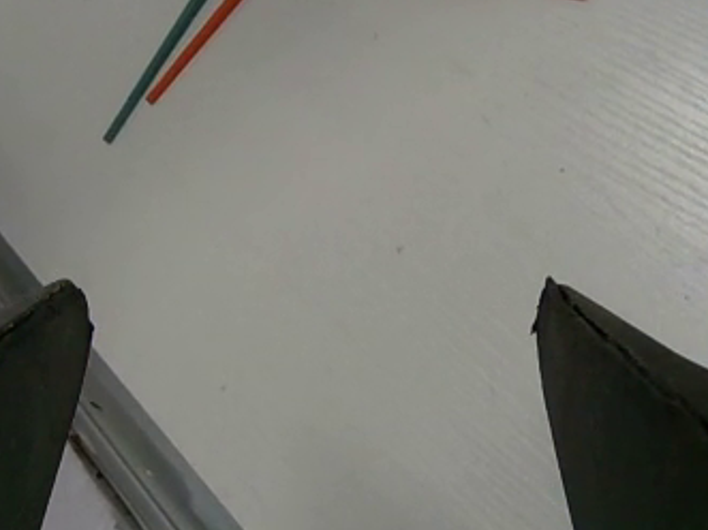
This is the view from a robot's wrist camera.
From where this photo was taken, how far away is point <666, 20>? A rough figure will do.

~0.31 metres.

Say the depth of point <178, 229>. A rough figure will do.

~0.40 metres.

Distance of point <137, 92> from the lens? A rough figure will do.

~0.43 metres.

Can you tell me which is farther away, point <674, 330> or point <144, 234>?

Point <144, 234>.

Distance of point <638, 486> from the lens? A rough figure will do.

~0.10 metres.

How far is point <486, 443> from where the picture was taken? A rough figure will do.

~0.31 metres.

